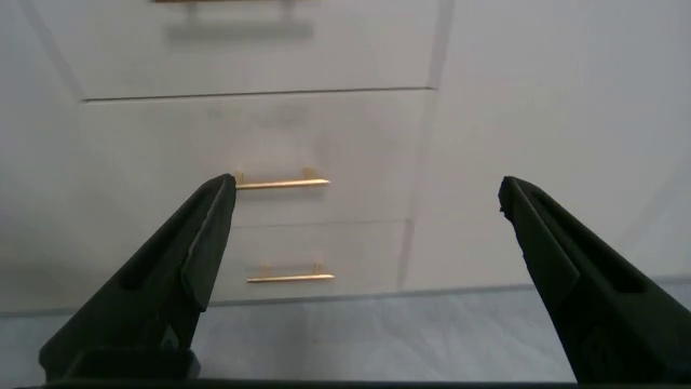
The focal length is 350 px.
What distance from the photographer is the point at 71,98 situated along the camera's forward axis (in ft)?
1.268

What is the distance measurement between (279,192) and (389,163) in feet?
0.542

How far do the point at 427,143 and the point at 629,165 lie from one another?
339 millimetres

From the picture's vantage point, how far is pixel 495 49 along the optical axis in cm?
38.5

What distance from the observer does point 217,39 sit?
354mm

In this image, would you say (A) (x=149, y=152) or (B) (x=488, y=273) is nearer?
(A) (x=149, y=152)

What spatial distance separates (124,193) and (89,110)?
0.136 meters

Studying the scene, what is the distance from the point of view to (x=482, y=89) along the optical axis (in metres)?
0.419

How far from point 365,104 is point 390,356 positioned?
20.43 inches

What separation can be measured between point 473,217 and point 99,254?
0.645 m

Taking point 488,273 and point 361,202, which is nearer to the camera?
point 361,202

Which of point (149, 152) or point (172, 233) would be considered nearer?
point (172, 233)

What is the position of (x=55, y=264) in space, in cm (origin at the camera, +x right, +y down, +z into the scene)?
(-50.8, 12.4, 61.6)

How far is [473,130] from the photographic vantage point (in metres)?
0.464

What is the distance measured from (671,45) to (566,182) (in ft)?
0.728

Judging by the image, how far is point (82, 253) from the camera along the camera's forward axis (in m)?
0.595

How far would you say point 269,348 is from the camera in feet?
2.350

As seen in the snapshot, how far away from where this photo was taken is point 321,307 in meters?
0.771

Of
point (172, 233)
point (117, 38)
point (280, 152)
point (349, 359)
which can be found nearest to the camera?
point (172, 233)

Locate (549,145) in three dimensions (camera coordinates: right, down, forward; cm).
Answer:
(29.2, -6.9, 49.4)

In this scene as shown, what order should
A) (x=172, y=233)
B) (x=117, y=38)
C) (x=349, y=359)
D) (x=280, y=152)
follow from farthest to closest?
(x=349, y=359) → (x=280, y=152) → (x=117, y=38) → (x=172, y=233)

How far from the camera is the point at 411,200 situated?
0.555m

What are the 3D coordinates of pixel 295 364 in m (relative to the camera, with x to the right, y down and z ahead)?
(-0.094, 0.338, 0.694)
